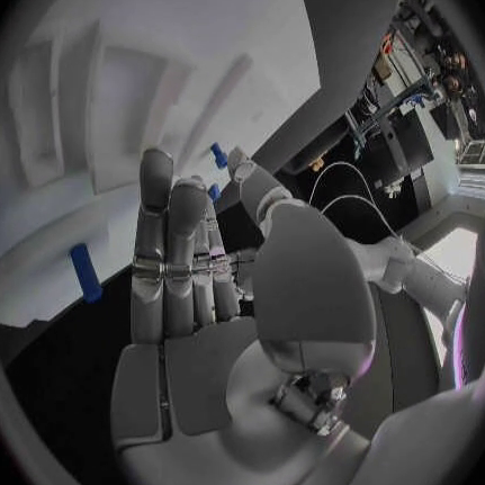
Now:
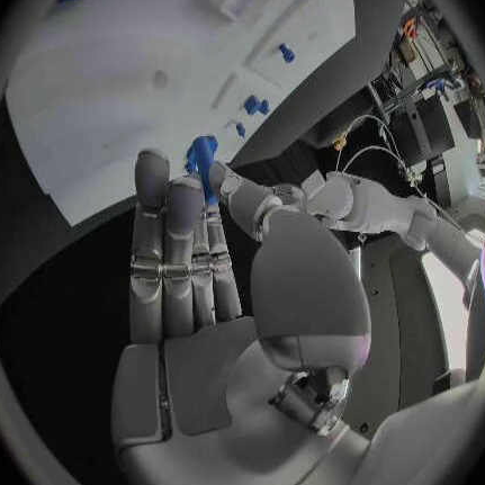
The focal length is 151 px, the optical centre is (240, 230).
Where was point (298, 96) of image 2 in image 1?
[259, 157]
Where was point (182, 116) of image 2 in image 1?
[123, 233]
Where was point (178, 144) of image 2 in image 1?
[128, 246]
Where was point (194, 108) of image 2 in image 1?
[132, 224]
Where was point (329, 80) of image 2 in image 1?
[294, 132]
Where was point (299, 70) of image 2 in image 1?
[252, 144]
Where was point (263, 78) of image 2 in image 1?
[205, 171]
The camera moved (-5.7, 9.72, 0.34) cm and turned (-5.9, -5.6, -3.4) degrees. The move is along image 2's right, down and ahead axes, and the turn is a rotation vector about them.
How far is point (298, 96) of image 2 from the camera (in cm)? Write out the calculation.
Same point in image 1: (259, 157)
Lens distortion: too large to triangulate
Depth by eye ~ 28.1 cm
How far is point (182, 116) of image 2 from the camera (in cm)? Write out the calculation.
Same point in image 1: (123, 233)
Lens distortion: too large to triangulate
Depth by eye ~ 16.7 cm
